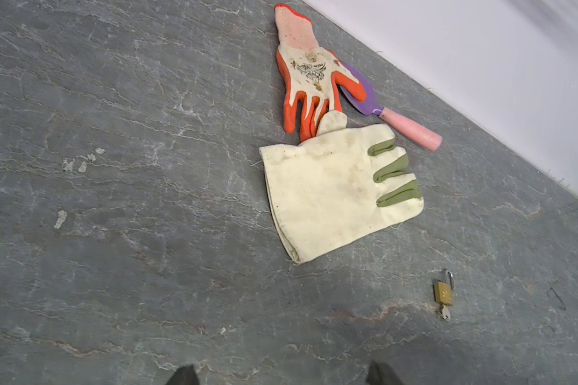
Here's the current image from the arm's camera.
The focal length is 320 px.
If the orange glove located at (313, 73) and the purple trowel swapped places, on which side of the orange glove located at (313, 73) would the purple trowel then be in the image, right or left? Left
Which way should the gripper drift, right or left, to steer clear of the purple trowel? Left
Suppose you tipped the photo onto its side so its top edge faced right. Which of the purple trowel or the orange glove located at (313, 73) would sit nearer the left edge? The purple trowel
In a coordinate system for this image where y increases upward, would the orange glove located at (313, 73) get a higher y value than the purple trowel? Yes
